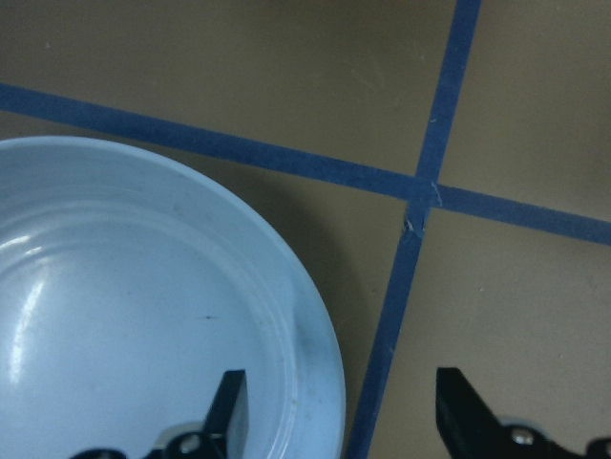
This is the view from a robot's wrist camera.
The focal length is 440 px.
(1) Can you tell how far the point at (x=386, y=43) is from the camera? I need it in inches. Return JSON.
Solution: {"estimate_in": 7}
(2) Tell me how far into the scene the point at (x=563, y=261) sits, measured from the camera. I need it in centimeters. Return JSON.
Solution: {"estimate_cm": 19}
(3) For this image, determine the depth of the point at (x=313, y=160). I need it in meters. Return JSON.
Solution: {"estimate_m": 0.18}
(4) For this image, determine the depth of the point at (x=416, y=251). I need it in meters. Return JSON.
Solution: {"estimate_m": 0.19}
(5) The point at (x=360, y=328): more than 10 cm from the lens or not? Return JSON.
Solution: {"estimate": true}
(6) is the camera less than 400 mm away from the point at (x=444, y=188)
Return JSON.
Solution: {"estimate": true}
